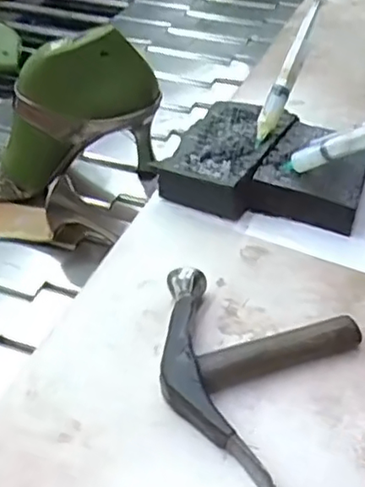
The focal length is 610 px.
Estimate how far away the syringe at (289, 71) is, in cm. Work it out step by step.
Edge pixels: (320, 0), (258, 143)
Physical size ≈ 13.9 cm
Size in the image = sqrt((320 - 258)^2 + (143 - 0)^2) = 156 px
Depth = focal length * physical size / size in the image = 610 * 13.9 / 156 = 54.4 cm
